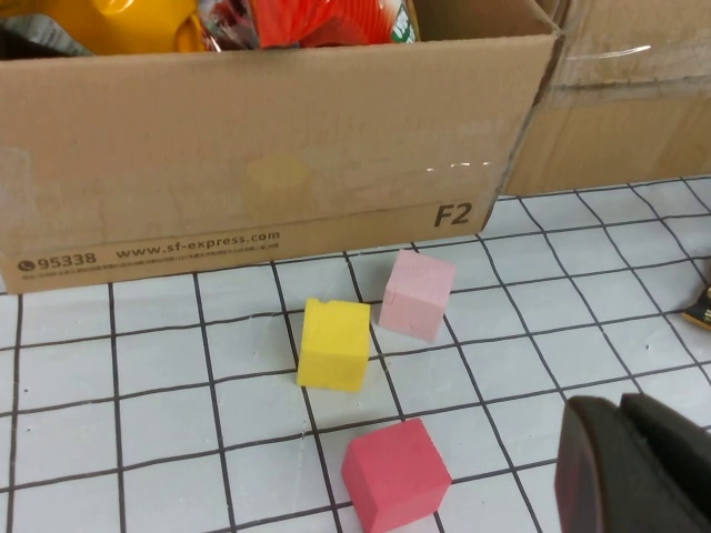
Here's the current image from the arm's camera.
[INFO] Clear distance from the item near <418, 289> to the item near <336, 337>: 20 millimetres
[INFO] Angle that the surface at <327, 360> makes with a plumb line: 2 degrees
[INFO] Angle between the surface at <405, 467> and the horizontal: 3 degrees
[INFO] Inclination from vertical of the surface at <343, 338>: 86 degrees
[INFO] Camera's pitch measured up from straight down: 44 degrees
